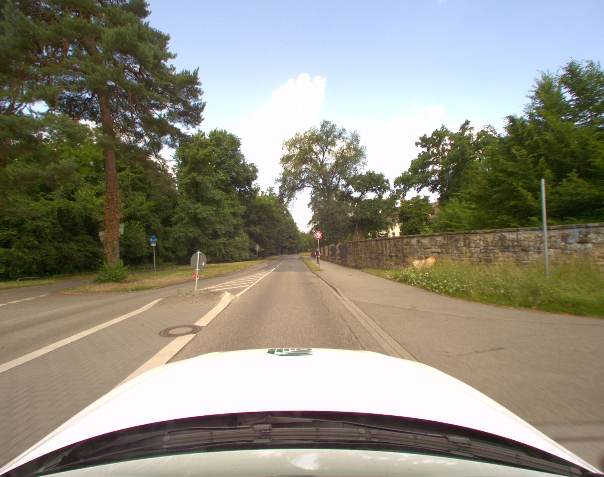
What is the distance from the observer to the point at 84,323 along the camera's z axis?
19.4ft

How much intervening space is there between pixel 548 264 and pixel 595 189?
4464mm

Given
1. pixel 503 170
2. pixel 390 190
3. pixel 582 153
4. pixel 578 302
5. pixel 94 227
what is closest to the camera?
pixel 578 302

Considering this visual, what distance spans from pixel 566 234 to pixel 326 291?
27.6 ft

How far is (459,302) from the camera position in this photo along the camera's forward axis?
6876 millimetres

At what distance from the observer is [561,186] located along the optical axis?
34.2ft

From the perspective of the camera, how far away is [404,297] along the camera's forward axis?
7829 millimetres

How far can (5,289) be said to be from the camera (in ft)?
43.1

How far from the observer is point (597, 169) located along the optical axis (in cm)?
1039

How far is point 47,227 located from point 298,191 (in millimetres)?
36250

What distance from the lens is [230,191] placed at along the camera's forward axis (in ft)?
140

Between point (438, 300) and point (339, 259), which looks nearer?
point (438, 300)

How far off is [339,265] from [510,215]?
42.3 feet

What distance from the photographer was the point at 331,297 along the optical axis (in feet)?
27.3

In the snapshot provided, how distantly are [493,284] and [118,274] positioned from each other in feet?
54.7

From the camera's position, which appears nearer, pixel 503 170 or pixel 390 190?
pixel 503 170

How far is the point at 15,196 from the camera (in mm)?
10390

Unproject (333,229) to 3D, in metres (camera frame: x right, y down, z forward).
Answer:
(5.27, -1.45, 46.62)

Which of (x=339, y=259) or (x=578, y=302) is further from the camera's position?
(x=339, y=259)

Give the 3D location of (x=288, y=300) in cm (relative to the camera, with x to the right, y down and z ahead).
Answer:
(-40, 175, 771)

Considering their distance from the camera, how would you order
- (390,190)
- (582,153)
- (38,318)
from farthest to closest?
(390,190), (582,153), (38,318)

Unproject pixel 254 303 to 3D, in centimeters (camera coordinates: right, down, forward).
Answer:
(-130, 175, 732)

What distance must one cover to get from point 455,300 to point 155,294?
33.0 feet
